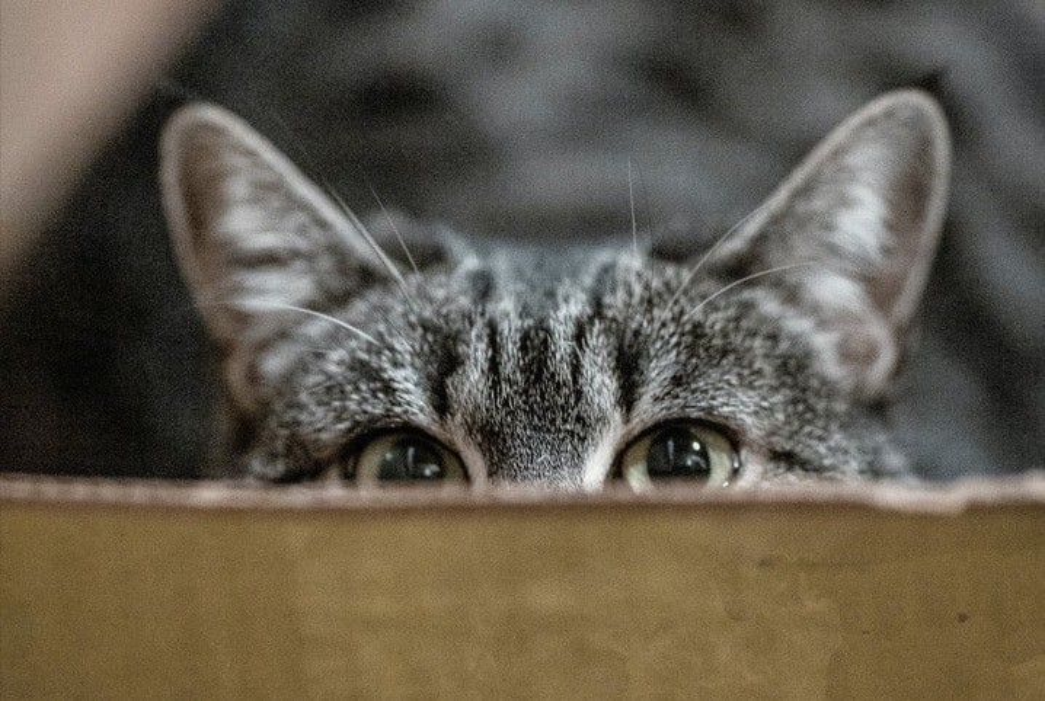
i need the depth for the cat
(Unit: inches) The depth is 8.4 in.
